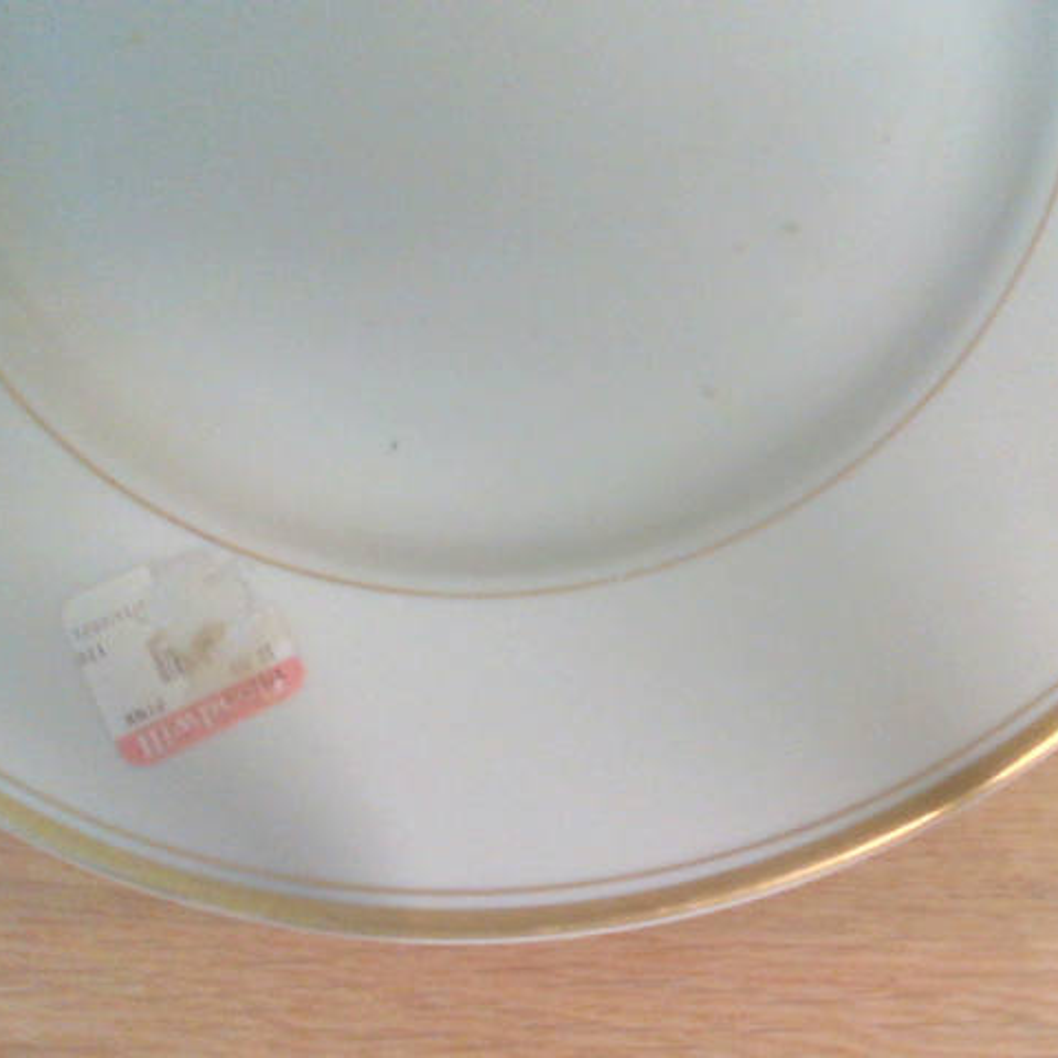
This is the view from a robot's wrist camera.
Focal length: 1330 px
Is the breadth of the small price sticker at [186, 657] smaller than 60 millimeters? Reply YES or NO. YES
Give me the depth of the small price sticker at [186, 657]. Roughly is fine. Its depth is about 18 centimeters.
